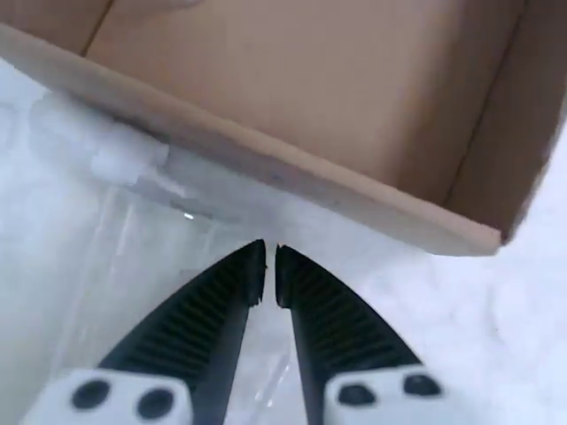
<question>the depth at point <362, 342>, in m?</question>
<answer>0.093 metres</answer>
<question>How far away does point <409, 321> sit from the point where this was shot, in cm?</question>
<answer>14.7 centimetres</answer>
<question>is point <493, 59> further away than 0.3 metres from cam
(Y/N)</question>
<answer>N</answer>
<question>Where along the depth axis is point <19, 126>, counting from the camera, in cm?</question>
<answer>15.9 centimetres</answer>
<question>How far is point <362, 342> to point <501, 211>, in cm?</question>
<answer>5.0 centimetres</answer>
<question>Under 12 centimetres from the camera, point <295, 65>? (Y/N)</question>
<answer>N</answer>
